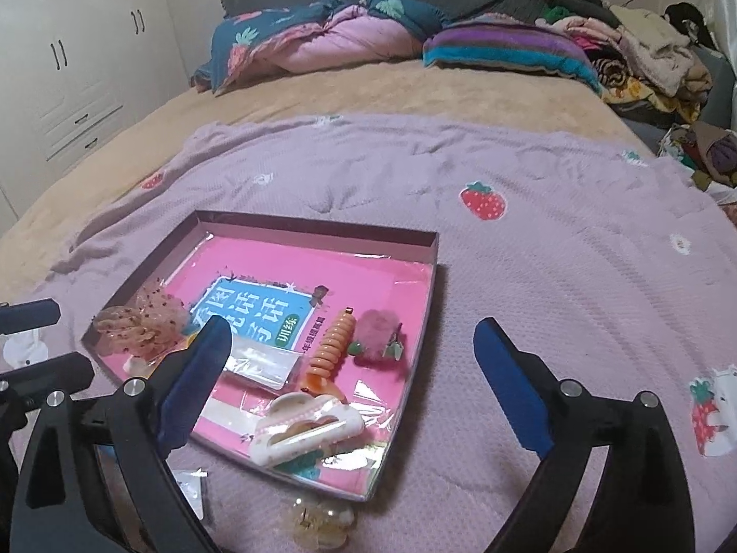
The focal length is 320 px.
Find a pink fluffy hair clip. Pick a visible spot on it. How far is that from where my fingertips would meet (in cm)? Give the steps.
Where the fingertips would meet: pixel (355, 322), depth ≈ 12.9 cm
Pink fluffy hair clip: pixel (376, 342), depth ≈ 21.5 cm
Forward = object depth - fingertip depth = 21.5 - 12.9 = 8.6 cm
Right of the fingertips ≈ 1.6 cm
Down from the fingertips ≈ 3.9 cm
Distance = √(forward² + right² + down²) = √(8.6² + 1.6² + 3.9²) = 9.6 cm
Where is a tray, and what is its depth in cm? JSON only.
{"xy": [218, 260], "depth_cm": 35.0}
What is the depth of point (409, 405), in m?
0.197
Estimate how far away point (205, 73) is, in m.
1.299
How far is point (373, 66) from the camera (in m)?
1.063
